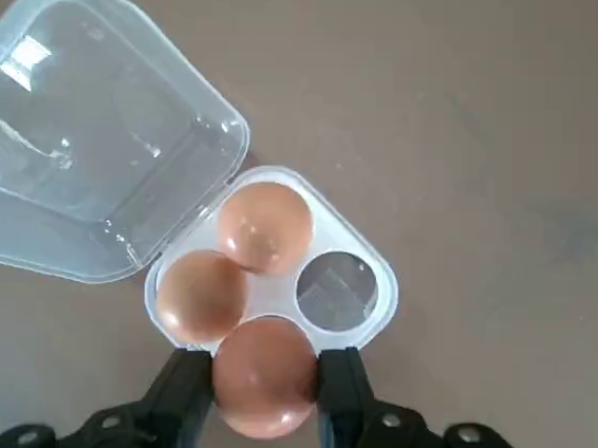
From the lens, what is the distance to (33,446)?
84 mm

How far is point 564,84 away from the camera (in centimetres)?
22.6

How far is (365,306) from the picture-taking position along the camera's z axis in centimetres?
21.9

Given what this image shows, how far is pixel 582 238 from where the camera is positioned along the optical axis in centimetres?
23.0

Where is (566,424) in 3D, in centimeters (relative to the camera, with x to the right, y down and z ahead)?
(15.7, 11.7, 23.6)

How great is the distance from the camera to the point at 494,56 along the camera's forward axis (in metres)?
0.23

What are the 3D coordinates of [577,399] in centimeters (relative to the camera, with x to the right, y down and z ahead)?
(16.2, 10.3, 23.5)

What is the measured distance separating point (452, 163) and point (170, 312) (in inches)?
6.59

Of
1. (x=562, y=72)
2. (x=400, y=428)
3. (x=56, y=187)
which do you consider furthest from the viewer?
(x=562, y=72)

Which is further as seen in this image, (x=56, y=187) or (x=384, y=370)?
(x=384, y=370)

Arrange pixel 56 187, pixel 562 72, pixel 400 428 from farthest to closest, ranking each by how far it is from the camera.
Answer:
pixel 562 72 > pixel 56 187 > pixel 400 428

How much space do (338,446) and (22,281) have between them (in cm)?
21.9

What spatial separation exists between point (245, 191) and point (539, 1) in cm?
19.0

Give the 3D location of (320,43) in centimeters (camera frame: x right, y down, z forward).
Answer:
(1.2, -9.9, 22.7)

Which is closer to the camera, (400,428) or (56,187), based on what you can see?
(400,428)

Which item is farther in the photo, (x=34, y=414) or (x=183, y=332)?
(x=34, y=414)

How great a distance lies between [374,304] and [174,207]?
11.0cm

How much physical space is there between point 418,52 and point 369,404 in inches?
7.55

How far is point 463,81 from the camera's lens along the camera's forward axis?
0.743 feet

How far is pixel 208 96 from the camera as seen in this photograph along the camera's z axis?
0.17m

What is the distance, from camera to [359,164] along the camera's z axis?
0.23 metres

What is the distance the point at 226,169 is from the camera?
195 millimetres

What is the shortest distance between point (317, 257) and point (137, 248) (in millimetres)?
88
